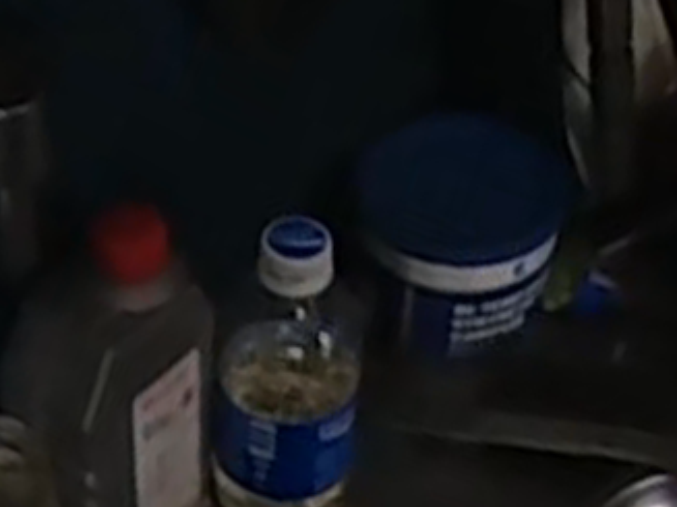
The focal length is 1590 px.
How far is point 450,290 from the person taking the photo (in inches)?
30.30

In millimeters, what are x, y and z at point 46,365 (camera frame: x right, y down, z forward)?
(-115, 44, 621)

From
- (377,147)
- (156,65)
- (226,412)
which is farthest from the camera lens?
(377,147)

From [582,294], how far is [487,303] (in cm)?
8.0

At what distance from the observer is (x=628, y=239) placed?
2.707 ft

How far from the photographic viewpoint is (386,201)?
0.763m

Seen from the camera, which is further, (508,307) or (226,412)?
(508,307)

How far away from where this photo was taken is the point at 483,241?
31.37 inches

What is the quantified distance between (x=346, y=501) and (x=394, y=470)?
32 mm

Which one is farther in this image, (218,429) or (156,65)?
(218,429)

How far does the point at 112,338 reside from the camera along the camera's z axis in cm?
62.1

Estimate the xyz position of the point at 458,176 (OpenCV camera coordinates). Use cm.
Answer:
(5.8, -3.8, 78.5)

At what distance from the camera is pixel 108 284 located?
2.033 feet

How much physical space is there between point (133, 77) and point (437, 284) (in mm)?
222

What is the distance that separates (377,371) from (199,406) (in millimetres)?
133

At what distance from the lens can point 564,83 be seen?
802 millimetres

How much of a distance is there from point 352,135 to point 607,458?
19.3 centimetres

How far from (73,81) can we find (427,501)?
11.60 inches

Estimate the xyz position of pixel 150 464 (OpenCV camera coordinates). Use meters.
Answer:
(-0.079, 0.088, 0.663)

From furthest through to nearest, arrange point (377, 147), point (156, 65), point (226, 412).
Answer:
1. point (377, 147)
2. point (226, 412)
3. point (156, 65)

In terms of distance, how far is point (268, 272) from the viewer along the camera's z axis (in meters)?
0.640

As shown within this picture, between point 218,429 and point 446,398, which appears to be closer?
point 218,429

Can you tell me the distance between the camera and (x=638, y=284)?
82.2 centimetres
